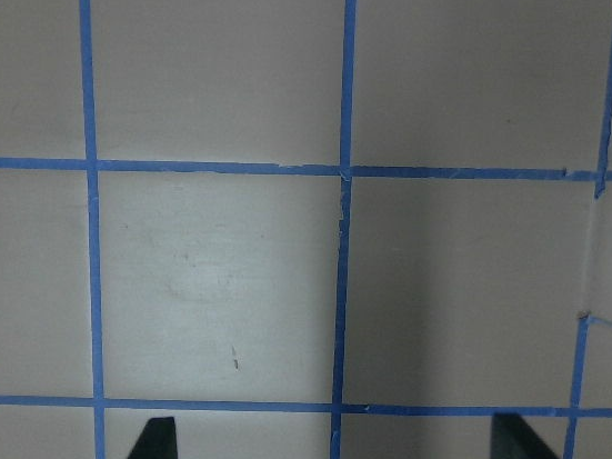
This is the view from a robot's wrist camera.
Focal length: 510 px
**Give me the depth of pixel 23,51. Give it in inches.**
about 18.4 in

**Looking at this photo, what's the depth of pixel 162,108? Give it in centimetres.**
about 47.7 cm

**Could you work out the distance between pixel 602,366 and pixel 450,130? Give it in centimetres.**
about 28.4 cm

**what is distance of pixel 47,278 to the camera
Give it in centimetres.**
about 49.4 cm

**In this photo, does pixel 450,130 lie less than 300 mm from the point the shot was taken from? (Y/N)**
N

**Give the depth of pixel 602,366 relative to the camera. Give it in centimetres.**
about 52.2 cm

